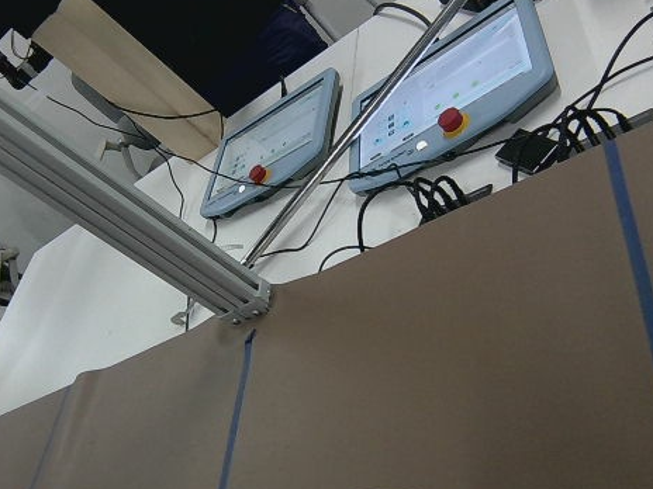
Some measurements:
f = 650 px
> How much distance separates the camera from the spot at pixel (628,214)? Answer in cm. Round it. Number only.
48
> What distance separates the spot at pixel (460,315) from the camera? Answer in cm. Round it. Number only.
53
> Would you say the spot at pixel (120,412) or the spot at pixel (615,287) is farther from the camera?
spot at pixel (120,412)
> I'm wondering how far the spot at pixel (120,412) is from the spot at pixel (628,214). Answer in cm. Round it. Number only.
63
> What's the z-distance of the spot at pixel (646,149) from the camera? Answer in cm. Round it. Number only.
50
